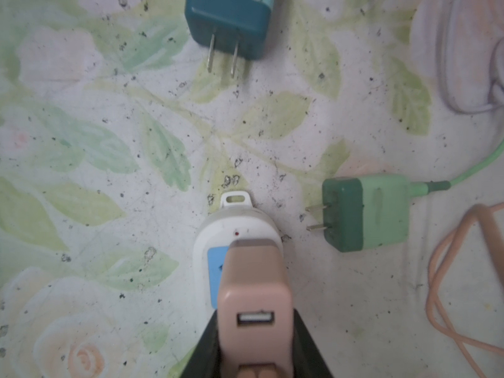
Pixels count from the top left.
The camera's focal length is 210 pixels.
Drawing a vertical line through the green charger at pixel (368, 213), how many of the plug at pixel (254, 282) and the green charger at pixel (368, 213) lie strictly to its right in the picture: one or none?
none
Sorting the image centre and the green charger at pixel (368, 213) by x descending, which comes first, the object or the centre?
the object
